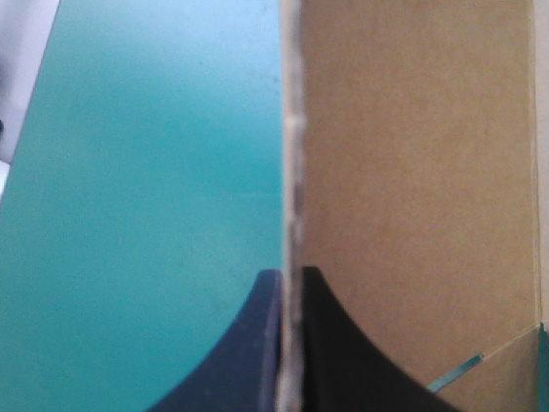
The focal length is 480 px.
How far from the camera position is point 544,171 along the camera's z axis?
28.6 cm

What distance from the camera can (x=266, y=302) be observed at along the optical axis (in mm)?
98

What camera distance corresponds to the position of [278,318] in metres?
0.094

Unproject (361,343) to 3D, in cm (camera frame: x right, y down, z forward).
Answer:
(1.5, 2.3, 8.4)

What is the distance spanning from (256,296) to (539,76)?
0.260 m

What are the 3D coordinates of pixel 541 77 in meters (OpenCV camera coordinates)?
(0.159, -0.077, 0.282)

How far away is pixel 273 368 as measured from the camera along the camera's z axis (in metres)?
0.077

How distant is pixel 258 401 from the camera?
6.7 centimetres

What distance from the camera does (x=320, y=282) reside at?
10.5cm

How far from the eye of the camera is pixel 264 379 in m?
0.073

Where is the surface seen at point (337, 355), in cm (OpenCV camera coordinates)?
(1.0, 2.4, 7.9)

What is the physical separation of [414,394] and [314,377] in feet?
0.049

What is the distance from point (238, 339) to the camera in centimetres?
8.6

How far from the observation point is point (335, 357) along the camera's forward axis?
0.079 m
